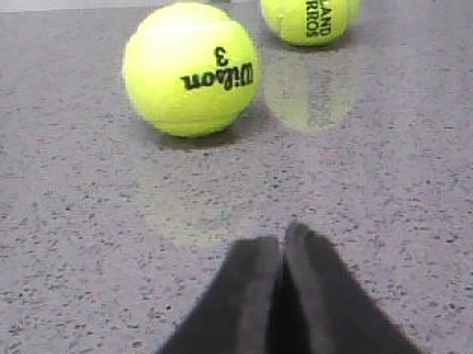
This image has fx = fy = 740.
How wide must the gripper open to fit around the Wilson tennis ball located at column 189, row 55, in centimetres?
6.6 cm.

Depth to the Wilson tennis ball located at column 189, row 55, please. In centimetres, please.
34.6 cm.

